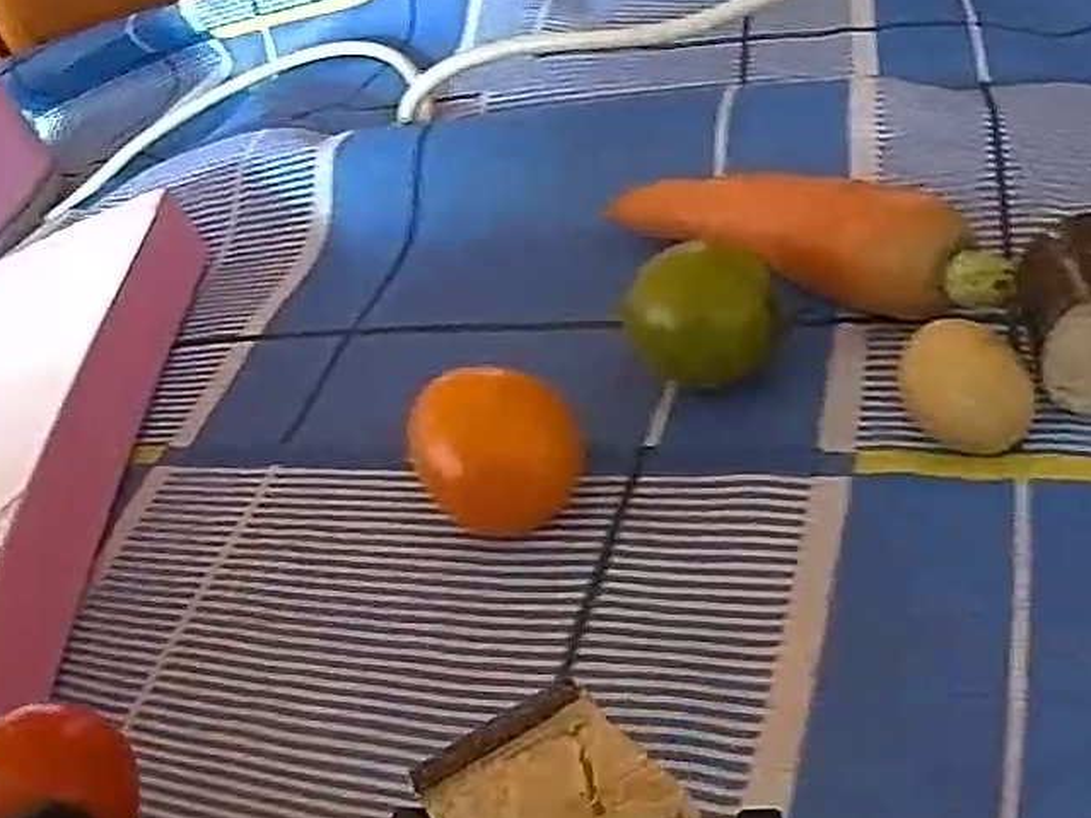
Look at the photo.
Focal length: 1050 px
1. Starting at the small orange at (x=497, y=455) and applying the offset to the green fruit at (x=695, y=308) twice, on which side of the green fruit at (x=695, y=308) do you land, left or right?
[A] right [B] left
[A]
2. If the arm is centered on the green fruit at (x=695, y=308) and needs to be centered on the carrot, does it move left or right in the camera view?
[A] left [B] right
[B]
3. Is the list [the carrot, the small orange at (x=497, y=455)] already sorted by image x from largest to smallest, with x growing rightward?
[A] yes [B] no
[A]
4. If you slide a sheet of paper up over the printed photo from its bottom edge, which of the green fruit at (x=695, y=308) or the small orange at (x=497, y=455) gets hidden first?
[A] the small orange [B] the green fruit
[A]
